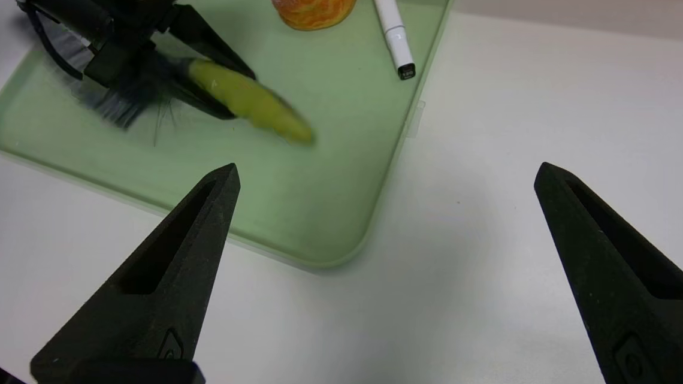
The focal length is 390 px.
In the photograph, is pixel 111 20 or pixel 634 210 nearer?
pixel 634 210

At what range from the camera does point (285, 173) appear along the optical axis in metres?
0.29

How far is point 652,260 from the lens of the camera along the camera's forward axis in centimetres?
7.5

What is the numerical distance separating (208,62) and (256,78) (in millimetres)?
39

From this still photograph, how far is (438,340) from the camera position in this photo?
0.23 meters

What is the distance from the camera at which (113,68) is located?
248 millimetres

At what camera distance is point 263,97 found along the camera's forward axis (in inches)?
11.20

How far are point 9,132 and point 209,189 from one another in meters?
0.38

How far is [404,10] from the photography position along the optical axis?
12.27 inches

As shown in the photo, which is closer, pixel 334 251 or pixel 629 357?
pixel 629 357

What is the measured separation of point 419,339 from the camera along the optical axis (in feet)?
0.75

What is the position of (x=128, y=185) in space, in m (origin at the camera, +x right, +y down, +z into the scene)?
(-0.170, -0.005, 0.314)

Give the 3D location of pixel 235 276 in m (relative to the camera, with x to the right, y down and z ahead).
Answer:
(-0.073, 0.058, 0.269)

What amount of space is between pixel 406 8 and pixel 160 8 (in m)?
0.18

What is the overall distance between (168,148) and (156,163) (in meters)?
0.01

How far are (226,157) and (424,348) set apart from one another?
196mm

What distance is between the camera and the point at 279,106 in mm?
284

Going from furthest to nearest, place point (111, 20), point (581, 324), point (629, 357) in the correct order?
1. point (111, 20)
2. point (581, 324)
3. point (629, 357)

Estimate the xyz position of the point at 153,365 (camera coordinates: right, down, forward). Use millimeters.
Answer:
(-29, 26, 59)

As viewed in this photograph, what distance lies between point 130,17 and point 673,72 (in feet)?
1.17

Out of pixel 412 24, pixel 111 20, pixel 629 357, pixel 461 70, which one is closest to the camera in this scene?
pixel 629 357

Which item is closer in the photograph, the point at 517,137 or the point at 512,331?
the point at 512,331

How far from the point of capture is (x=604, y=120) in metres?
0.25
